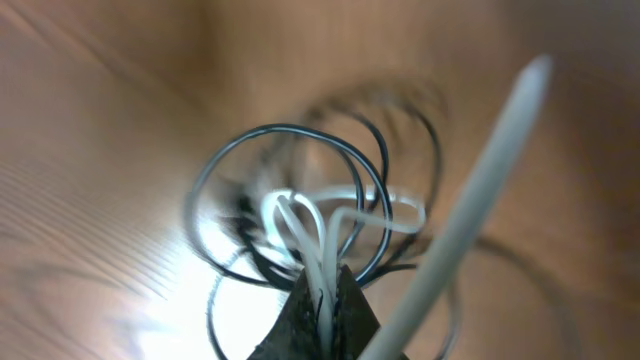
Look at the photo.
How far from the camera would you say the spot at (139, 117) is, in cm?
29.7 centimeters
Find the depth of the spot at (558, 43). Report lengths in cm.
26.9 centimeters
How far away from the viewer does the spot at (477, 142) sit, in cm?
27.8 centimeters
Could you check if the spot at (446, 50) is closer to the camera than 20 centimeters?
nope
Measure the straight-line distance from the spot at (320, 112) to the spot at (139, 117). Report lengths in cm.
16.7 centimeters
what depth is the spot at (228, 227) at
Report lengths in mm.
296 millimeters
